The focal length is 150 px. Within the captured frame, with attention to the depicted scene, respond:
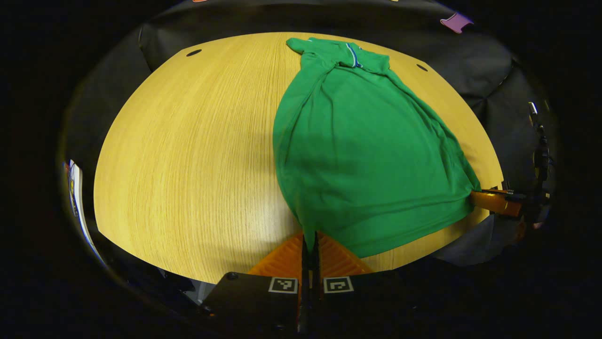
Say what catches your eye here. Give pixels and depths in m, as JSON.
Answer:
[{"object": "wooden table", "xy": [188, 164], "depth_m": 0.143}, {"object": "green shirt", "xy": [367, 151], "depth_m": 0.159}]

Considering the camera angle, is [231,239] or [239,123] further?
[239,123]

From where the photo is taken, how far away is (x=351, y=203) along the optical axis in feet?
0.452

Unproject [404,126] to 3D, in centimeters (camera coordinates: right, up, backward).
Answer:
(16.0, 7.9, -18.2)

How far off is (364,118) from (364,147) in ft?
0.168

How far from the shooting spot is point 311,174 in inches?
5.76

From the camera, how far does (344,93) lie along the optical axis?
0.189m

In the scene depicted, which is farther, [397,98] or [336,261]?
[397,98]

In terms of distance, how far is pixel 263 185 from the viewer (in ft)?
0.492

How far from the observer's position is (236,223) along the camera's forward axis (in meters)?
0.133

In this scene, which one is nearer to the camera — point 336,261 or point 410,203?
point 336,261

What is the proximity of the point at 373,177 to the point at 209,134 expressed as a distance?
200mm

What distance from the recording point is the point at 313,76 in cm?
19.5

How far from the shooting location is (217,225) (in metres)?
0.129

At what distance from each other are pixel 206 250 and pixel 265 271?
0.099 m

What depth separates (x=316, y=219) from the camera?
5.22 inches

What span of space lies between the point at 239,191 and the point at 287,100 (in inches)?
5.55

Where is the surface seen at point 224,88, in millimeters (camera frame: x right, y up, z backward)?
(-122, 151, -183)
